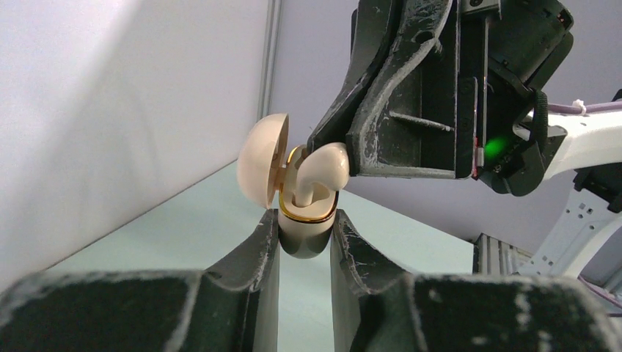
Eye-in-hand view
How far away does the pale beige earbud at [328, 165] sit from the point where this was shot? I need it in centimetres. Around 10.3cm.
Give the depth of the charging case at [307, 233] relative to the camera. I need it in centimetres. Around 12.0cm.
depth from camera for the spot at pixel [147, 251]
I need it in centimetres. Around 61.4cm.
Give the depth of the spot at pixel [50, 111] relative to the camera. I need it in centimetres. Around 46.7cm.
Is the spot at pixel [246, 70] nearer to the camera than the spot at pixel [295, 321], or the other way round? The spot at pixel [295, 321].
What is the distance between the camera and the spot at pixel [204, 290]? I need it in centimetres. Around 4.1cm.
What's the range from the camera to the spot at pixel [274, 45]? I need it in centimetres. Around 89.8cm.
